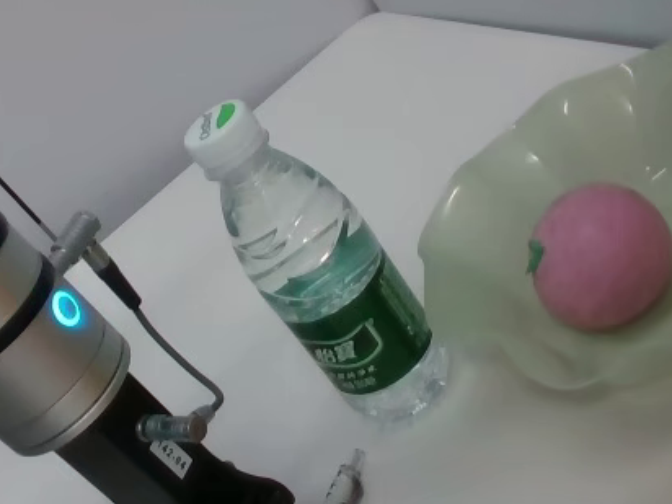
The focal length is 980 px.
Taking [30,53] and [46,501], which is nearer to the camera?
[46,501]

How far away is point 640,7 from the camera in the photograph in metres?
0.609

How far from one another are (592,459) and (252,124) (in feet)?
0.659

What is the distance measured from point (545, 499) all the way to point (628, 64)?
23.8 centimetres

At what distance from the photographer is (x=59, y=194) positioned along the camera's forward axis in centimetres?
86.9

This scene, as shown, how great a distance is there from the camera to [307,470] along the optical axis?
50.1cm

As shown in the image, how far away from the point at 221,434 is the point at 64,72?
0.406 meters

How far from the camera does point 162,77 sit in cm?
86.4

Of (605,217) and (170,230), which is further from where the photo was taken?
(170,230)

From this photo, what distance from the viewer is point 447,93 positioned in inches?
28.25

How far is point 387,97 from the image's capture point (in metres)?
0.766

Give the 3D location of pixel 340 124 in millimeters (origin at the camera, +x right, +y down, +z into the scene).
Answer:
(3, -99, 773)

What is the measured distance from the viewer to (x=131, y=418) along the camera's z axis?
0.355 metres

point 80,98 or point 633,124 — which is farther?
point 80,98

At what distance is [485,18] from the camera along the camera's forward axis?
76.0 centimetres

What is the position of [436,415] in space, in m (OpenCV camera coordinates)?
(0.049, 0.080, 0.484)

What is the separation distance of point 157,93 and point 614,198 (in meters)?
0.520

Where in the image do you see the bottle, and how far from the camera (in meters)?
(323, 291), 0.442 meters
